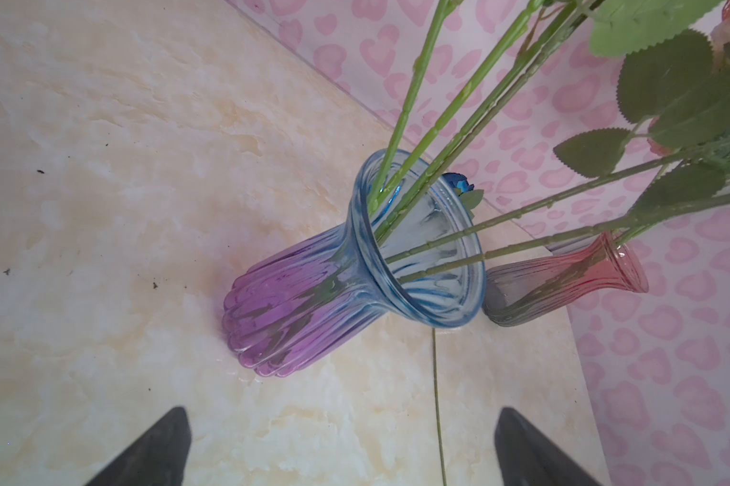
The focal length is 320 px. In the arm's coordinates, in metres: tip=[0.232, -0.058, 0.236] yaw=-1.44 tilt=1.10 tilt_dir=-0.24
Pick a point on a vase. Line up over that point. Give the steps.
Vase: pixel (321, 289)
Going straight down, the gripper lands at: (168, 434)
Gap right in the picture ≈ 0.044 m
Gap up in the picture ≈ 0.077 m
Picture right, in the arm's axes = (cos(yaw), sin(yaw)) = (cos(-1.44), sin(-1.44)) = (0.130, -0.991)
Picture up, in the arm's axes = (-sin(yaw), cos(yaw)) = (0.991, 0.130)
Move = gap right × picture right + gap up × picture up = 0.044 × (0.130, -0.991) + 0.077 × (0.991, 0.130) = (0.082, -0.034) m
Goal = tip + move = (0.232, -0.058) + (0.082, -0.034) = (0.314, -0.092) m
Length of the move = √(0.082² + (-0.034)²) = 0.089 m
Lined up before the move (within 0.02 m)? 0.089 ≥ 0.02, so no
